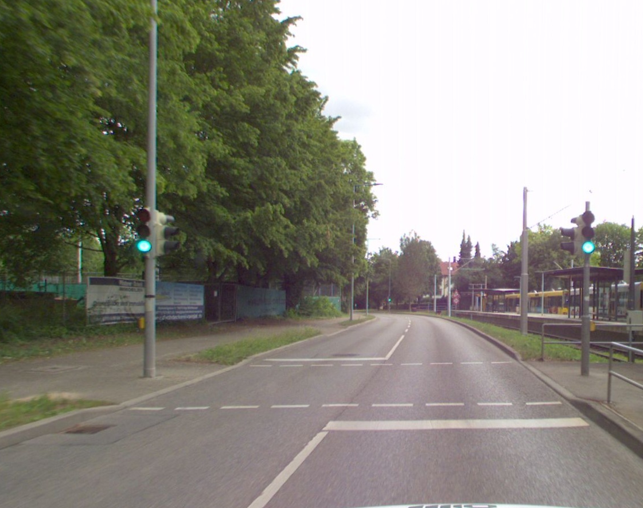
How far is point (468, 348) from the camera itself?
1691 centimetres

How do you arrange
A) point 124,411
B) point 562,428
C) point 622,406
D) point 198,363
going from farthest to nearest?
1. point 198,363
2. point 124,411
3. point 622,406
4. point 562,428

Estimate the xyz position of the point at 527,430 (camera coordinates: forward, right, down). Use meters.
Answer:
(5.97, 2.38, 2.01)

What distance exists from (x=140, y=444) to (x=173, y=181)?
1092 cm

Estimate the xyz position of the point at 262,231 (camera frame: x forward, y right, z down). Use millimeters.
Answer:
(21242, -1902, -763)

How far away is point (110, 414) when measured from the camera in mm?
8457

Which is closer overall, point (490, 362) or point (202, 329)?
point (490, 362)

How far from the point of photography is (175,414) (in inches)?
328

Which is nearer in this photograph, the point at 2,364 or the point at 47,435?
the point at 47,435

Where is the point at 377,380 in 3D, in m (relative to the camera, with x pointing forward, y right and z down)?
(10.75, 1.14, 2.44)

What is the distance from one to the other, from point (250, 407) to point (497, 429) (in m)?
3.87

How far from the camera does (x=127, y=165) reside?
12.0m

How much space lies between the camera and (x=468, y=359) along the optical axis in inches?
535

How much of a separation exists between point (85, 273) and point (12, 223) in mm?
2338

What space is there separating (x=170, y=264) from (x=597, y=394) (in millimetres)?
19997

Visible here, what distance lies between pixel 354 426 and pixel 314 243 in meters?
16.7

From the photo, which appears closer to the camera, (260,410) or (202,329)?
(260,410)

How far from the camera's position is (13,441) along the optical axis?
22.3ft

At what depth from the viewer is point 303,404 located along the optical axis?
862 cm

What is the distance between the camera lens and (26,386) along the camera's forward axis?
34.5 feet

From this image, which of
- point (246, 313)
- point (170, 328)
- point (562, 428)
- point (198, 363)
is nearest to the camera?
point (562, 428)

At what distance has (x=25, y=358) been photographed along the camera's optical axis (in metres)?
14.0

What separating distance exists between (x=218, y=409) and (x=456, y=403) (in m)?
3.48
